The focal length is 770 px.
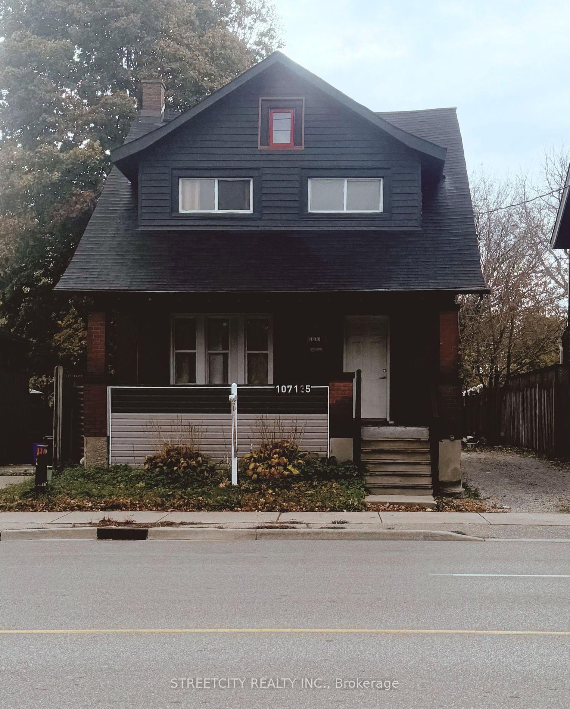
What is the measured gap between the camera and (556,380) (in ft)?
64.2

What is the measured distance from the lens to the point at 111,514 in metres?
12.0

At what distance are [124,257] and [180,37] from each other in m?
14.8

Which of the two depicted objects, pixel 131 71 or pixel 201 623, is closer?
pixel 201 623

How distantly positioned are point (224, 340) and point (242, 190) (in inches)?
141

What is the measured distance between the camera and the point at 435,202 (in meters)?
18.2

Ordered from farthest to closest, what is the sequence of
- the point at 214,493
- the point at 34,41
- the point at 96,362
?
the point at 34,41
the point at 96,362
the point at 214,493

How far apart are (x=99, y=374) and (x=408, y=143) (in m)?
8.48

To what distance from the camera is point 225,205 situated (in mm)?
17938

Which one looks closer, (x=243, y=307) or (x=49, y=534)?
(x=49, y=534)

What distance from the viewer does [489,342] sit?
90.5 ft

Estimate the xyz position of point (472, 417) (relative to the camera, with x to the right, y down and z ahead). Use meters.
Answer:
(7.44, 2.49, 30.42)

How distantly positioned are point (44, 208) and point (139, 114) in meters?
5.96

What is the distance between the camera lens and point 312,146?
59.1ft

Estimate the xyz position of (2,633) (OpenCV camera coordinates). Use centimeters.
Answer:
(-216, 214, 587)

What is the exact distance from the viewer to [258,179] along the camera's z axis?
1794 cm

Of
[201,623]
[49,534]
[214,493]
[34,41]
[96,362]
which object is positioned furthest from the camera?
[34,41]

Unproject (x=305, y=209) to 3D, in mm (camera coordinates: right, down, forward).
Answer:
(470, -3378, 17891)

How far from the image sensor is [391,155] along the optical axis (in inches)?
698

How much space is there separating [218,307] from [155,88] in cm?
821

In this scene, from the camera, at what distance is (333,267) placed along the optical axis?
16359 mm

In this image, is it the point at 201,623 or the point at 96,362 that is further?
the point at 96,362

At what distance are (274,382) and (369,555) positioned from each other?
8.38m
